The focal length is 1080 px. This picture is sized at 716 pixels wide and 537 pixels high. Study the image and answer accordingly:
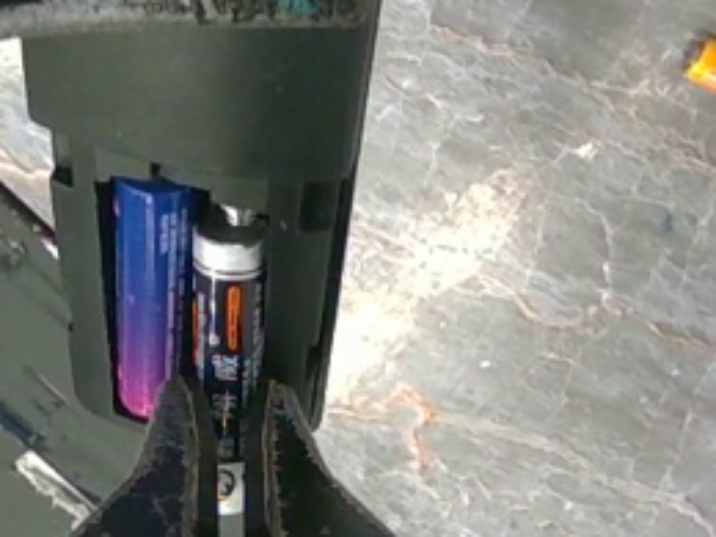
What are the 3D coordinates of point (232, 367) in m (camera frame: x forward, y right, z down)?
(0.136, -0.016, 0.013)

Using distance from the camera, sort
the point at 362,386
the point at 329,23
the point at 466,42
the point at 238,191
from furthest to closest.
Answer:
1. the point at 362,386
2. the point at 466,42
3. the point at 238,191
4. the point at 329,23

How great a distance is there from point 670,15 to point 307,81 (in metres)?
0.18

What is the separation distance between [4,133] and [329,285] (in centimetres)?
19.7

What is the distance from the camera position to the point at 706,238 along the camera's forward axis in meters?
0.28

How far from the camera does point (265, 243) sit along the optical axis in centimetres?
12.7

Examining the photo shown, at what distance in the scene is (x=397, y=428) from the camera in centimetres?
31.9

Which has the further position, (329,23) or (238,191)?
(238,191)

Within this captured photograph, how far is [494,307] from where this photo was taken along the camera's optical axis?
0.30m

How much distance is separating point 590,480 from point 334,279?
203mm

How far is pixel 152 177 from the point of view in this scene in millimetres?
122

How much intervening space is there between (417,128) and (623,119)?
0.169 feet

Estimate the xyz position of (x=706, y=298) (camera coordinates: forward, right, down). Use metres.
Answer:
(0.291, 0.090, 0.008)

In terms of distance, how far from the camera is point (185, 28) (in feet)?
0.35

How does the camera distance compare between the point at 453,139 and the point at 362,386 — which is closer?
the point at 453,139

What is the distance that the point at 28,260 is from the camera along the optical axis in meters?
0.31

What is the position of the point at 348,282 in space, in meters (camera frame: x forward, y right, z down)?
(0.303, -0.003, 0.004)

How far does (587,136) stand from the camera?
0.28 meters

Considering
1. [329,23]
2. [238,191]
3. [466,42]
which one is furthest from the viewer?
[466,42]

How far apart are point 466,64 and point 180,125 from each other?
173 mm

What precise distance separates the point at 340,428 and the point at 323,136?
217mm

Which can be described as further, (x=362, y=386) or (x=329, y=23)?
(x=362, y=386)

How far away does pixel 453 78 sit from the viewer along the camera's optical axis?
10.96 inches
